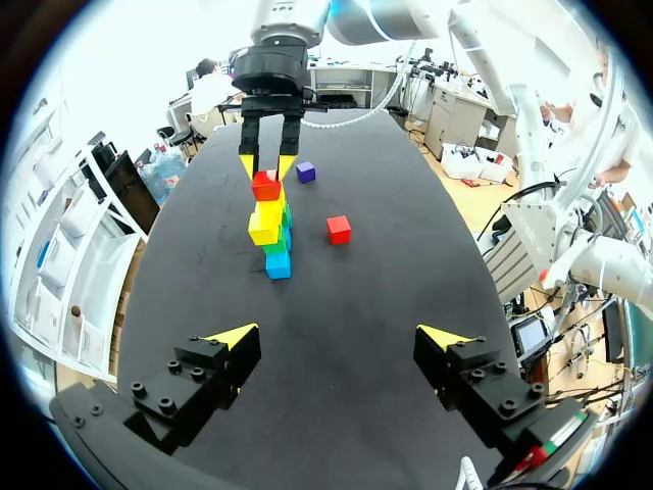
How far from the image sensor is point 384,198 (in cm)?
40.6

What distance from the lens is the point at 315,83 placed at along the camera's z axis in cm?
214.4

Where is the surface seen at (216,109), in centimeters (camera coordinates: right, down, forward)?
(-105.9, -124.8, 138.8)

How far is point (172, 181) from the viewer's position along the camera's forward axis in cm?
158.4

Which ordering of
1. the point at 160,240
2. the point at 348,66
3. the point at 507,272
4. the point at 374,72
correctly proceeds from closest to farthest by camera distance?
the point at 160,240, the point at 507,272, the point at 348,66, the point at 374,72

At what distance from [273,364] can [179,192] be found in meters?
0.490

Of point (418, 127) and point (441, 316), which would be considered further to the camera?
point (418, 127)

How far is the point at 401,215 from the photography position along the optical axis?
38.1cm

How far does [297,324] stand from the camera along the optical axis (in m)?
0.272

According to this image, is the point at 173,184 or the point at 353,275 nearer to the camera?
the point at 353,275

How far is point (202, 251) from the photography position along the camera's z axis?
0.337 m

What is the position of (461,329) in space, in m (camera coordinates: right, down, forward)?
(0.182, 0.115, 0.259)

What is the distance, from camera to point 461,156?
158.7cm

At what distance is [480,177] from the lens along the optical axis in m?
1.753

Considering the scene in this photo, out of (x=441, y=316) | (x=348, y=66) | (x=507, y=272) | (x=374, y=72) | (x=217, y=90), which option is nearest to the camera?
(x=441, y=316)

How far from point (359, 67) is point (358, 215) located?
8.172ft

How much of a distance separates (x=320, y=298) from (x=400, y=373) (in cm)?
14.9

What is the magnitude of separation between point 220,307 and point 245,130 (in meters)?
0.252

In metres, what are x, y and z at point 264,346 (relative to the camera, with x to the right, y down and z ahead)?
(-0.094, 0.127, 0.253)

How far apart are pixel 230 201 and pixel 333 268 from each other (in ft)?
0.887

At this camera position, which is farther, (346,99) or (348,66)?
(346,99)

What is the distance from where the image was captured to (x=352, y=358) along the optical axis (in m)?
0.246

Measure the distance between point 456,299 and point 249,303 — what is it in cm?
31.0
